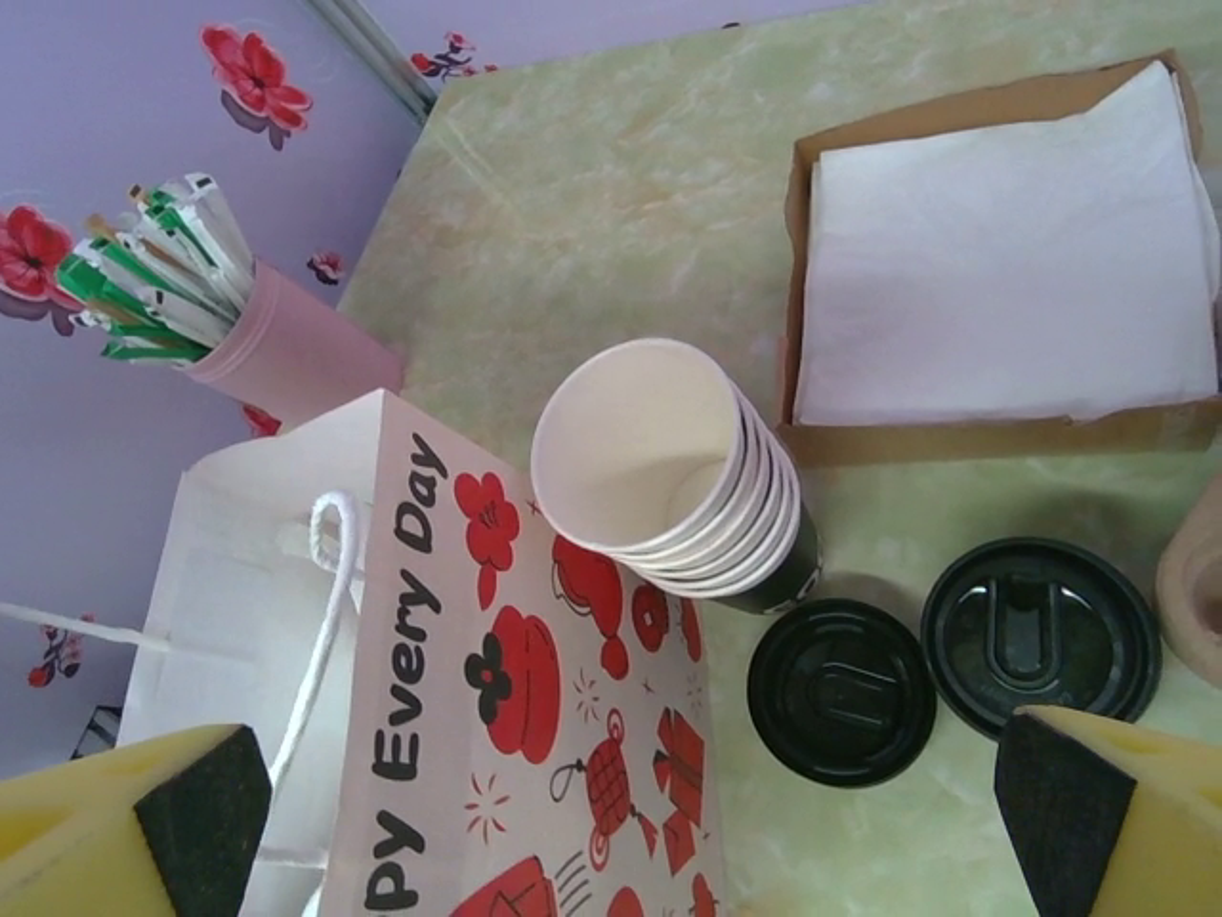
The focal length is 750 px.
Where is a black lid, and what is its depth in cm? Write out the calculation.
Location: (842, 702)
Edge pixels: (842, 600), (842, 786)
Size in pixels = 786 − 600 = 186 px
Actual size ≈ 8.8 cm
Depth = focal length × actual size / size in pixels = 750 × 8.8 / 186 = 35.5 cm
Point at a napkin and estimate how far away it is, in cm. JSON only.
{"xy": [1012, 268], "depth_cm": 40.6}
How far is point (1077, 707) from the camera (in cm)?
28.8
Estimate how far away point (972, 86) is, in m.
0.500
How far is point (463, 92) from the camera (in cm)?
81.0
